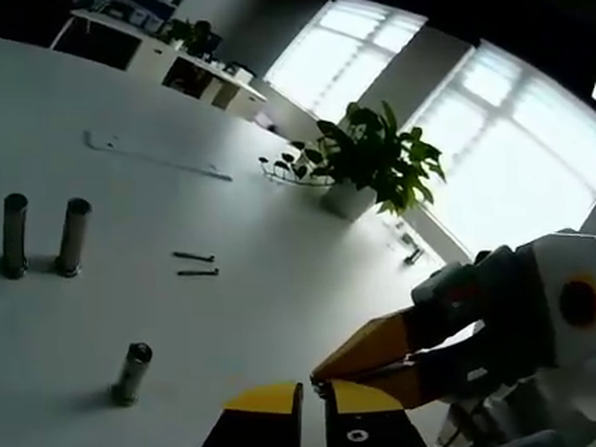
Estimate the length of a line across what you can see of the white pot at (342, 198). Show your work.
Real span ≈ 12.0 cm
Edges: (329, 190), (366, 208)
Span in the image = √((366 − 329)² + (208 − 190)²) = 41 px
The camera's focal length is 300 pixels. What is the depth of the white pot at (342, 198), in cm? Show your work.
Depth = focal length × real span / span in the image = 300 × 12.0 / 41 = 87.8 cm
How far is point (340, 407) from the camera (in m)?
0.087
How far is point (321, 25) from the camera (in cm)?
326.0
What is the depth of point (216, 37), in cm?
286.5
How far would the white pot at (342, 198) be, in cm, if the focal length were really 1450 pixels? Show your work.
Depth = focal length × real span / span in the image = 1450 × 12.0 / 41 = 424.4 cm
